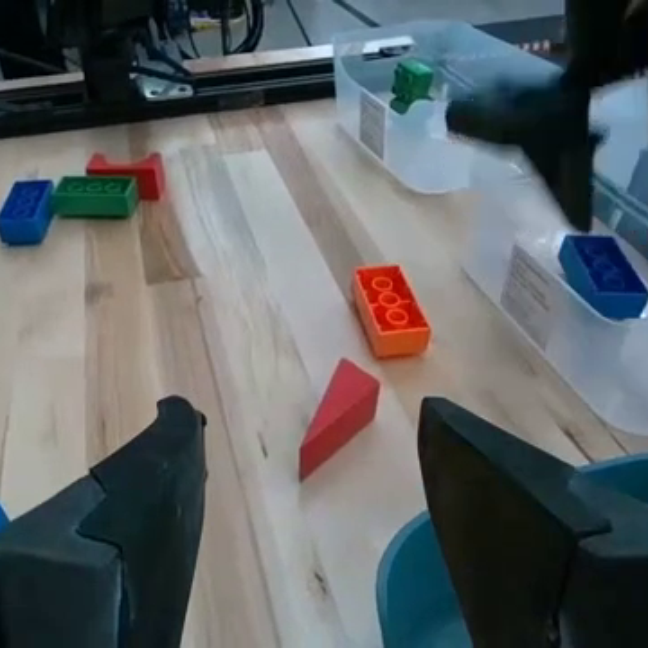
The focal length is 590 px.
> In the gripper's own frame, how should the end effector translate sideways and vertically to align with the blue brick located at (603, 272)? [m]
Right 0.210 meters; down 0.040 meters
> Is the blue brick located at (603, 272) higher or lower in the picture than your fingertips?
Higher
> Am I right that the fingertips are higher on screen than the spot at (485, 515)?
Yes
